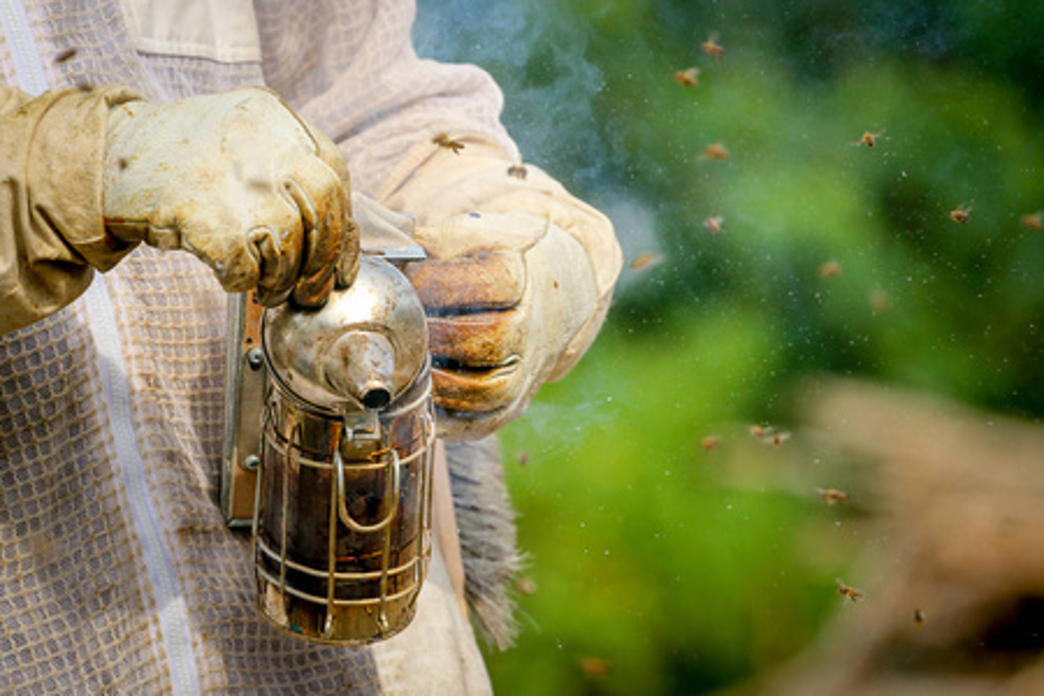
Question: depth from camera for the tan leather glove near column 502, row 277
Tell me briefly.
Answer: 1283 mm, roughly.

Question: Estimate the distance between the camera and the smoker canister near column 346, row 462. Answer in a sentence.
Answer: It's roughly 1115 mm from the lens.

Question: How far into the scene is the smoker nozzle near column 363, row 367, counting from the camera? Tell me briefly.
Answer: Roughly 1057 mm.

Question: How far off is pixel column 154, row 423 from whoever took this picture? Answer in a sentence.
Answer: Pixel column 154, row 423 sits about 1193 mm away.

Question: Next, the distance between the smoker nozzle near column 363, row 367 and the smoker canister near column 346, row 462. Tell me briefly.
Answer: Looks like 83 mm.

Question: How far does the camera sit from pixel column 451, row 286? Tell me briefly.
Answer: 1254 mm from the camera.

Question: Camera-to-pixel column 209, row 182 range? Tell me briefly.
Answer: Estimated at 1002 mm.

